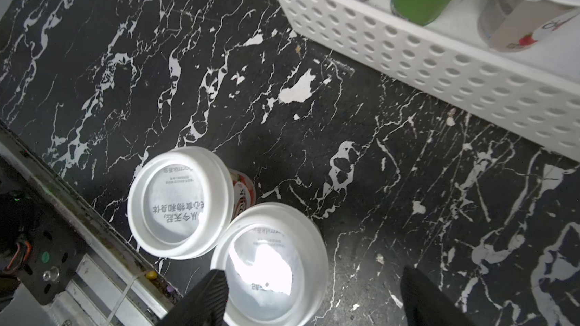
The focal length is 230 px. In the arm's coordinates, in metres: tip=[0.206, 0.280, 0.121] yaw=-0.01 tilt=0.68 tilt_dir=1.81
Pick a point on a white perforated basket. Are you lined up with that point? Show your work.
White perforated basket: pixel (422, 59)
Spot straight below the gripper: (330, 255)
Offset right in the picture ≈ 0.061 m
Offset up in the picture ≈ 0.116 m
Picture right, in the arm's axes = (cos(yaw), sin(yaw)) = (cos(-0.01), sin(-0.01)) = (1.000, -0.010)
Picture up, in the arm's axes = (-sin(yaw), cos(yaw)) = (0.010, 1.000)
Move = offset right × picture right + offset up × picture up = 0.061 × (1.000, -0.010) + 0.116 × (0.010, 1.000) = (0.062, 0.115) m
Goal = tip + move = (0.206, 0.280) + (0.062, 0.115) = (0.268, 0.395) m
Distance to move = √(0.062² + 0.115²) = 0.131 m
Lined up (within 0.02 m)? 0.131 ≥ 0.02, so no
